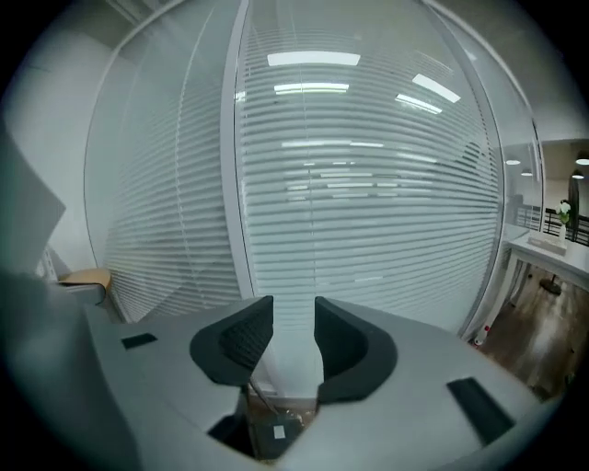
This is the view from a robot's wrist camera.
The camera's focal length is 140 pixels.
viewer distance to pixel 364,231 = 10.6 inches
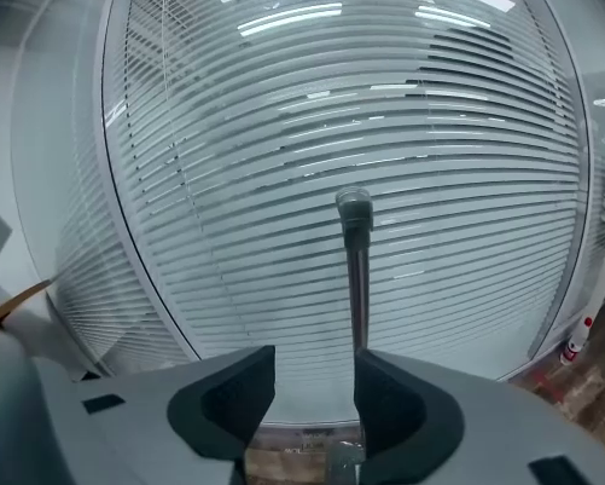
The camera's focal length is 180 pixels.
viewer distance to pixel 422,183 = 8.9 inches
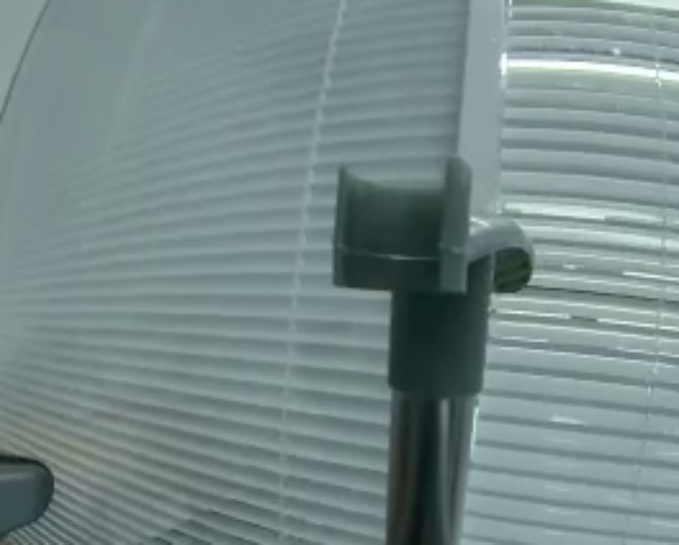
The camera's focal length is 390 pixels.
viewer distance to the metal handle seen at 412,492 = 3.1 inches
